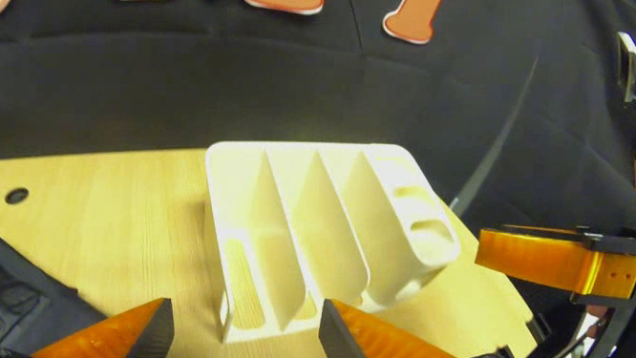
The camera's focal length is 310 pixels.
Measured from the camera, point <186, 48> is 19.0 inches away.
The picture puts the wooden table at <129, 211> at a depth of 18.8 inches.
The camera sees point <187, 184> at a depth of 23.0 inches.
As the crow flies, point <259, 169> to the wooden table at <129, 211> is 10.5 inches.
